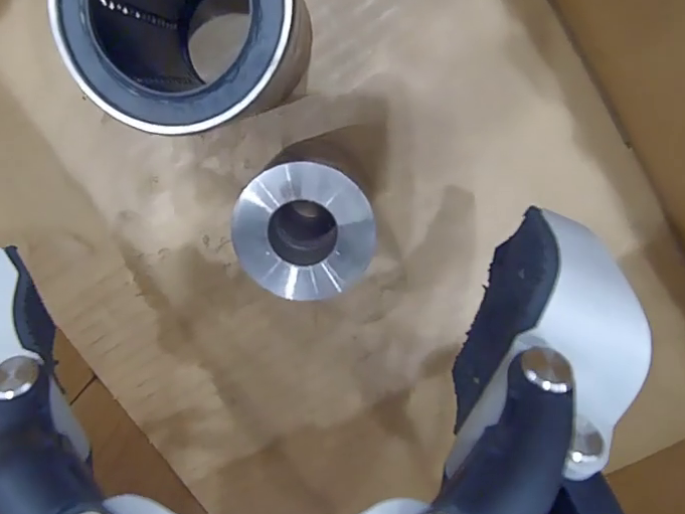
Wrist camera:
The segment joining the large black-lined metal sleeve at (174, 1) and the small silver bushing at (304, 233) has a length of 3.0 inches.
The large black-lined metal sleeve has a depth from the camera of 5.4 inches.
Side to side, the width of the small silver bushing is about 1.5 inches.
